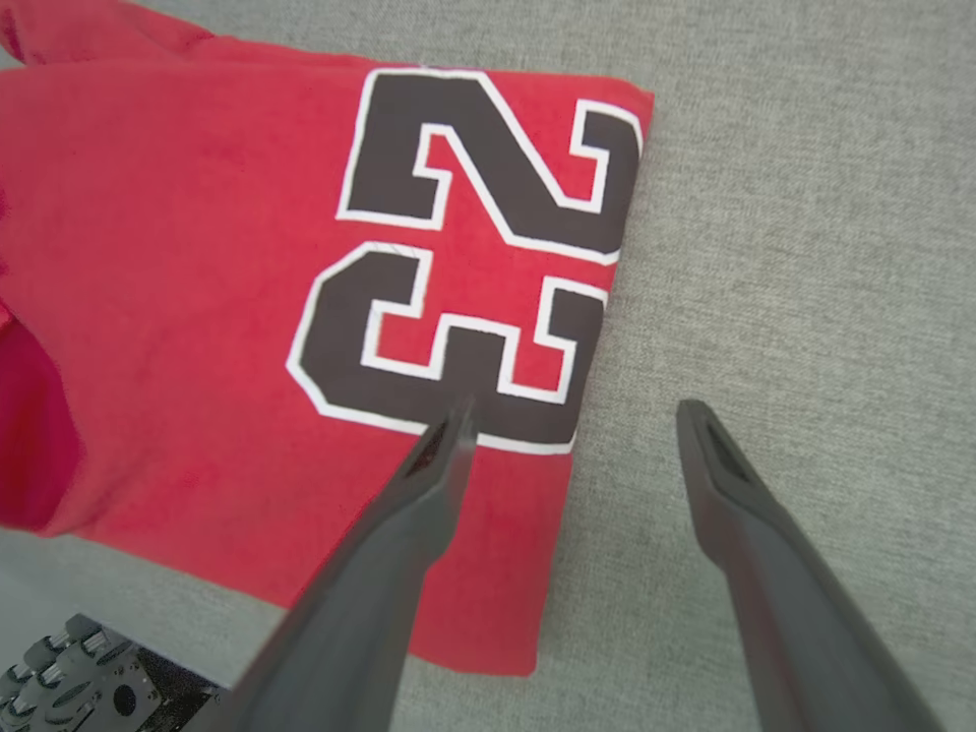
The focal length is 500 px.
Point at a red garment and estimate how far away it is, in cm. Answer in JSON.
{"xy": [143, 262], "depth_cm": 13.5}
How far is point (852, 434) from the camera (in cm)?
13.0
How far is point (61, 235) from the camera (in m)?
0.140
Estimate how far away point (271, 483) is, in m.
0.128
